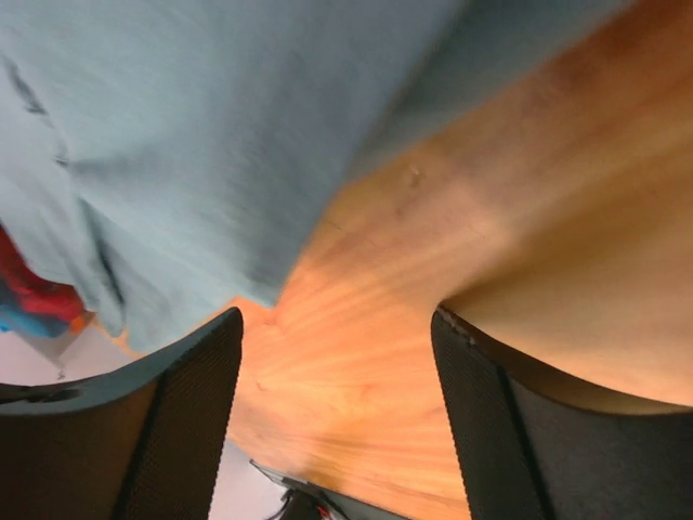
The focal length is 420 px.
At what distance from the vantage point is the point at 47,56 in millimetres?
147

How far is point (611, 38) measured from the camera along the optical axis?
0.220 ft

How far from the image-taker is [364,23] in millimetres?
82

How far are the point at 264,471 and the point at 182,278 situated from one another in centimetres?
75.0

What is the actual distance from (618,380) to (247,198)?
12.8 cm

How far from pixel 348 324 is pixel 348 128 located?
109mm

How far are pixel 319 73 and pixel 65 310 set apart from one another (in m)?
0.663

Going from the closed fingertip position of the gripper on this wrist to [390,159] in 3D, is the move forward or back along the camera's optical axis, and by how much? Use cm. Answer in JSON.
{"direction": "back", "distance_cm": 3.8}

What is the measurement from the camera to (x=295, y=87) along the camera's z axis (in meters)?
0.103

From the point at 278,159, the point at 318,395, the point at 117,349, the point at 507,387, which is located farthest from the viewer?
the point at 117,349

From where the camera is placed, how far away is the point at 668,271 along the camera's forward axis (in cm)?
8.9

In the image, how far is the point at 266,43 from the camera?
0.098 m

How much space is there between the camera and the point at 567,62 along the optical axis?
0.073 m

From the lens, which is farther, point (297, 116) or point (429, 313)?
point (429, 313)

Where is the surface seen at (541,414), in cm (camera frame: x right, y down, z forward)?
(3.3, 2.6, 6.9)

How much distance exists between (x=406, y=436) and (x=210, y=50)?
229mm

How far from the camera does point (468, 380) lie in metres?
0.107

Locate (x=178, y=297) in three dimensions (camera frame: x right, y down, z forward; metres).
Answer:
(-0.120, 0.029, 0.307)

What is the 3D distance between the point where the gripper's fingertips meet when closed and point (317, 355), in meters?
0.102

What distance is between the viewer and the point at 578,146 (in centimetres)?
8.1

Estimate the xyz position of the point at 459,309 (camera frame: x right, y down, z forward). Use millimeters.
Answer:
(39, 17, 140)

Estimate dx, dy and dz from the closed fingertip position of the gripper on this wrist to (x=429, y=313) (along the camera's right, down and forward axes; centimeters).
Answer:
(3.3, 0.0, 0.2)

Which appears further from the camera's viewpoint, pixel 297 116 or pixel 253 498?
pixel 253 498

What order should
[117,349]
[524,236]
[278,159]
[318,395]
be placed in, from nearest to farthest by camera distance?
[524,236] < [278,159] < [318,395] < [117,349]

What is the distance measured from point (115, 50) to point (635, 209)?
0.483 ft

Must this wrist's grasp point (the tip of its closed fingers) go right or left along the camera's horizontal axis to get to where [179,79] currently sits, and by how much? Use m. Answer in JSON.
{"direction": "left", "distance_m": 0.047}

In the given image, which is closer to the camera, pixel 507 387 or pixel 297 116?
pixel 507 387
